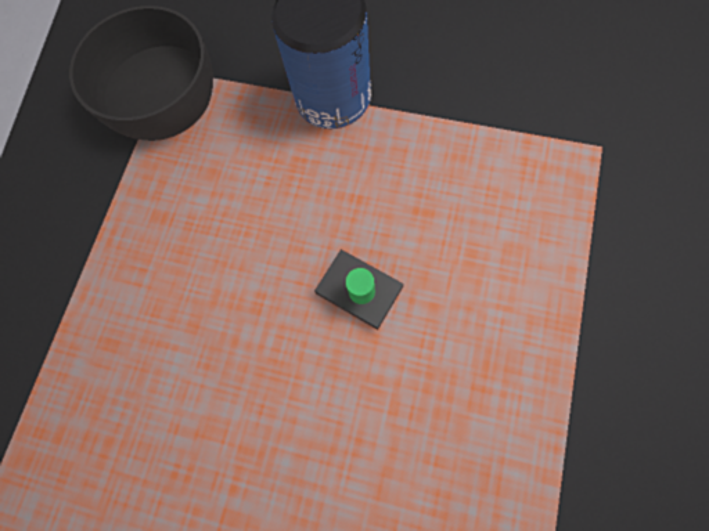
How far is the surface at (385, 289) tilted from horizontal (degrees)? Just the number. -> 0
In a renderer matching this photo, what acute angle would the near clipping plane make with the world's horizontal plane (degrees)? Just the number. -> 17
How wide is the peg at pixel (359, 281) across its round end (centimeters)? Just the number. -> 2.2
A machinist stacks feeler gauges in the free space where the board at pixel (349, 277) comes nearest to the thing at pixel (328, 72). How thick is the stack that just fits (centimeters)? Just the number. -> 12.4
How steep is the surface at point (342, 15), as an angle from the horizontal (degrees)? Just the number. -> 0
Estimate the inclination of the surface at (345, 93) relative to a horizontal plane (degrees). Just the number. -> 90
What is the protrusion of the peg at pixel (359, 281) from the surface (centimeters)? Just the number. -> 3.2
